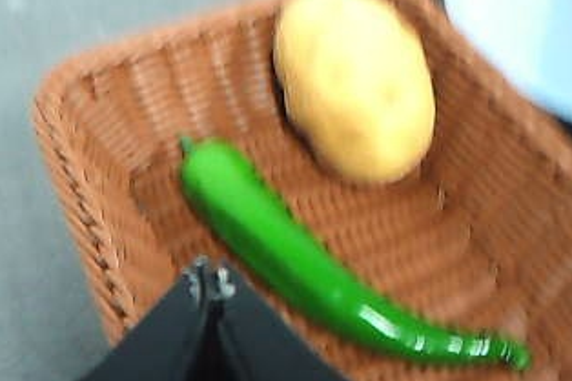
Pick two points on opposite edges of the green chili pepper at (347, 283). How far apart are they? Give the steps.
True size ~ 13.9 cm
Endpoints: (181, 170), (463, 363)
Size in the image = sqrt((463 - 181)**2 + (363 - 170)**2) = 342 px
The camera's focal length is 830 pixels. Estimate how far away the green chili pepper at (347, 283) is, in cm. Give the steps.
Depth = focal length * true size / size in the image = 830 * 13.9 / 342 = 33.7 cm
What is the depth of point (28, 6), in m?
0.511
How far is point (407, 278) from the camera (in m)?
0.356
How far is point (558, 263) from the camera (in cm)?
32.8
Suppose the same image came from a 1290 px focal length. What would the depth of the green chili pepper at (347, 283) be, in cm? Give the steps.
Depth = focal length * true size / size in the image = 1290 * 13.9 / 342 = 52.4 cm
